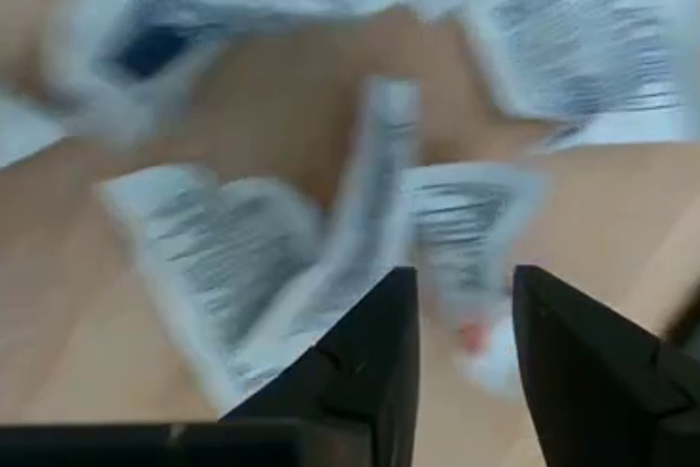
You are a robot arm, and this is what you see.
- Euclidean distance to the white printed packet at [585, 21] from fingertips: 0.054 m.
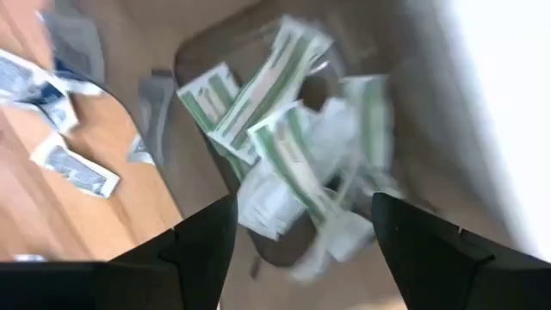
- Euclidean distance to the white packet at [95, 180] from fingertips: 0.177 m.
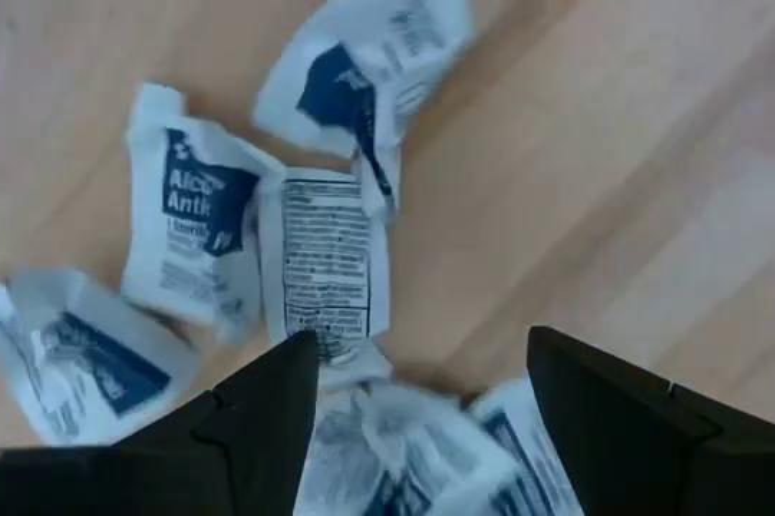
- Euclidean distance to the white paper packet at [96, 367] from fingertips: 0.076 m.
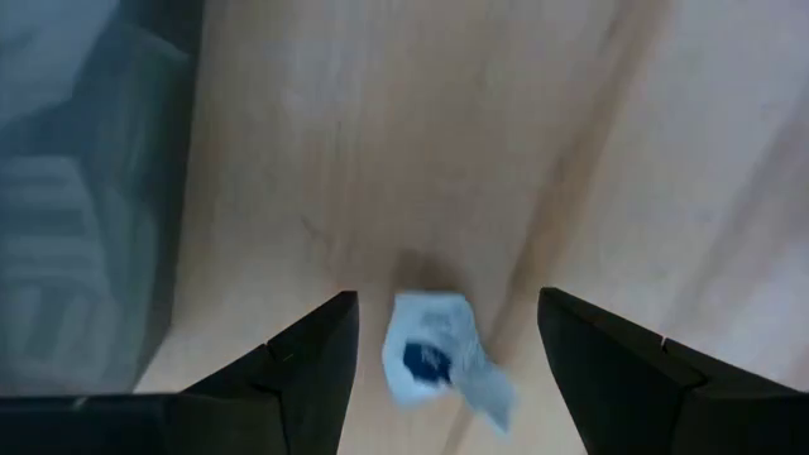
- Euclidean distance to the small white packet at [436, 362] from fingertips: 0.021 m.
